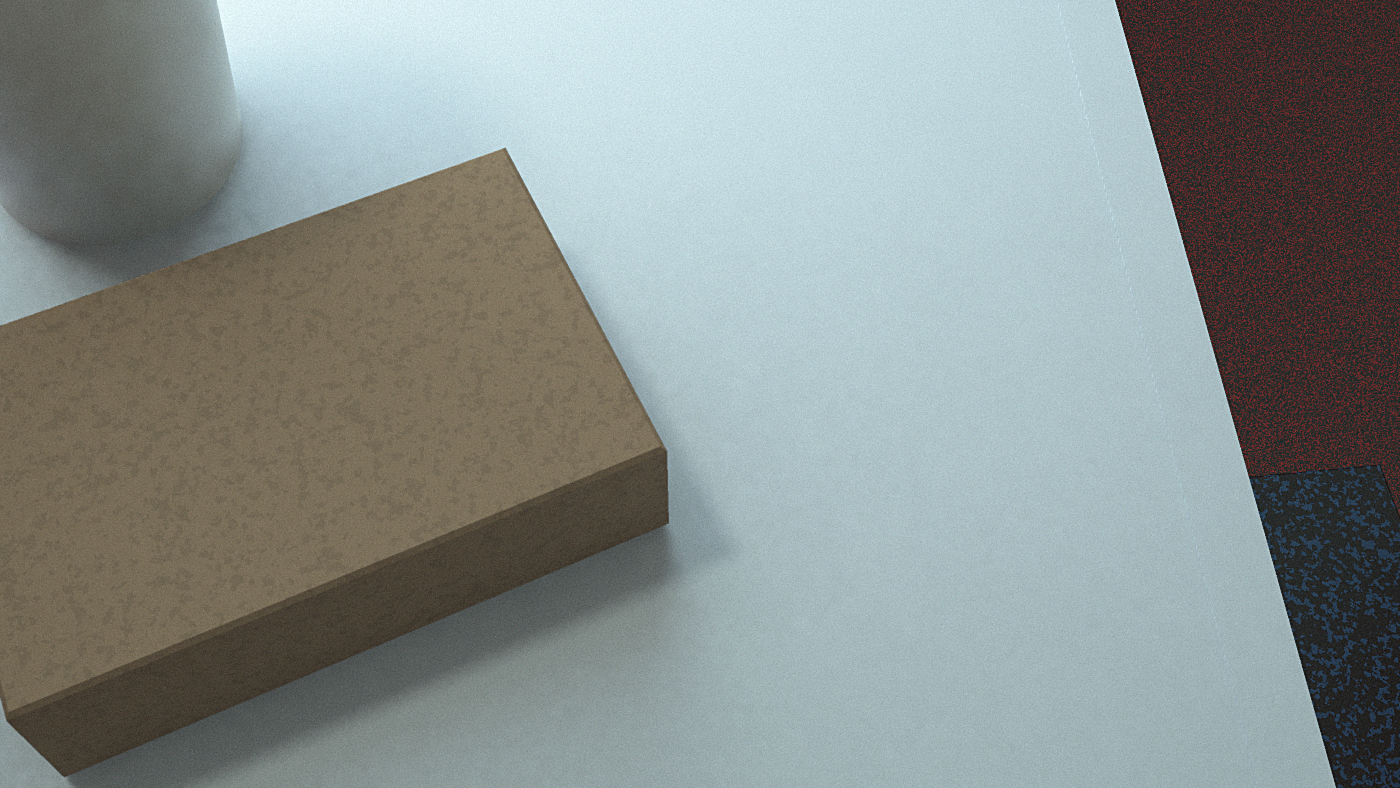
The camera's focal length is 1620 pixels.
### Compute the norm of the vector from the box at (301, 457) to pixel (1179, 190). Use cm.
Approximately 196.2 cm

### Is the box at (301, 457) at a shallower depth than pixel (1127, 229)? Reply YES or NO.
YES

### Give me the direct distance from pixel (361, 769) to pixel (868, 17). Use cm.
Approximately 17.8 cm

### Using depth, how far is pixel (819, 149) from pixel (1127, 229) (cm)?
Approximately 5.9 cm

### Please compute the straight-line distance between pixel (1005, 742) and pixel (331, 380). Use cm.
Approximately 11.8 cm

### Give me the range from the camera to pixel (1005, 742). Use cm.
Approximately 24.8 cm

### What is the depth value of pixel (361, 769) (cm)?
Approximately 24.5 cm

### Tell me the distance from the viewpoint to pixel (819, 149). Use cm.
Approximately 30.9 cm

